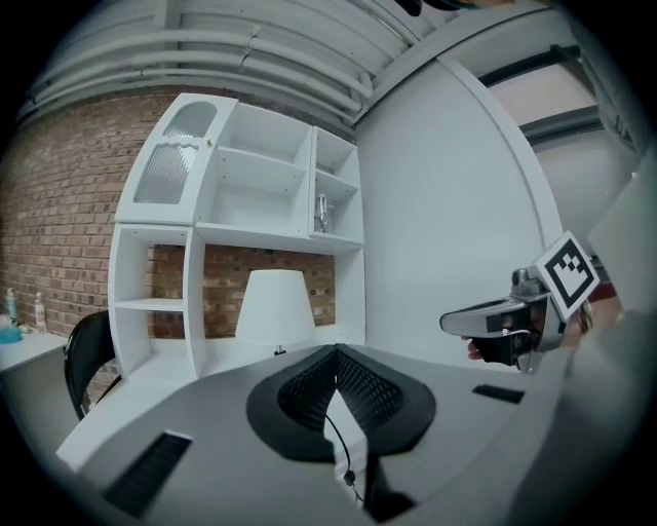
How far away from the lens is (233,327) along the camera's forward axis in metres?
0.659

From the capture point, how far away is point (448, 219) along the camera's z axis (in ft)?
2.210

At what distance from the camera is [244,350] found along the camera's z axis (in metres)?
0.602

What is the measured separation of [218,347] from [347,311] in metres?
0.653

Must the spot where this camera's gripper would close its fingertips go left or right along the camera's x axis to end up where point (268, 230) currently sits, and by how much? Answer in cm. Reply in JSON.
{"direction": "left", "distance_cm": 22.4}

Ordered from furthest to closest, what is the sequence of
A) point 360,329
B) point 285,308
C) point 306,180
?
point 360,329 → point 306,180 → point 285,308

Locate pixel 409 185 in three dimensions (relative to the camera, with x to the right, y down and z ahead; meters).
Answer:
(0.499, -0.503, 0.860)

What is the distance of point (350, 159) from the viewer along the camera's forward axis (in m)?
0.821

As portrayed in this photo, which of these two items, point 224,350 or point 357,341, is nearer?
point 224,350

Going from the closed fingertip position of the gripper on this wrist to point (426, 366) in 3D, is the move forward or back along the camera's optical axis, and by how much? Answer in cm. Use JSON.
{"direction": "back", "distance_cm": 4.6}

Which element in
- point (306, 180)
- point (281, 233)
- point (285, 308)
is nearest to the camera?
point (285, 308)

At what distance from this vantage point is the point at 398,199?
0.930 m

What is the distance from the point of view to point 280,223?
778mm

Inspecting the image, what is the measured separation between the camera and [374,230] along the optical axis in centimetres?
110.6

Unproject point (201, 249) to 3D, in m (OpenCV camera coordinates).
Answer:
(-0.510, -0.061, 0.511)

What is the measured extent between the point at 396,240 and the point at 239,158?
942mm

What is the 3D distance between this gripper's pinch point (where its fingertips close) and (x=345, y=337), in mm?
790

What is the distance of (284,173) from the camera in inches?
24.40

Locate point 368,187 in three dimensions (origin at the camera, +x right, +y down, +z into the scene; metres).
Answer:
(0.305, -0.627, 1.164)

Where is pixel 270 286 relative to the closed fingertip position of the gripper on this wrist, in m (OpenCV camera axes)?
(-0.146, -0.003, 0.233)

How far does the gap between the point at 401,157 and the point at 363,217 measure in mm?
524

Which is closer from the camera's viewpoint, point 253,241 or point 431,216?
point 253,241

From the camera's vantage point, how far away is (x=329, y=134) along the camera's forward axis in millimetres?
693

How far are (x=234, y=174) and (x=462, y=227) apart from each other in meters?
1.106

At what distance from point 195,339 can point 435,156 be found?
1420 mm

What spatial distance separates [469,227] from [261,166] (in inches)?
38.95

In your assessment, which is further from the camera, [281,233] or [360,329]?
[360,329]
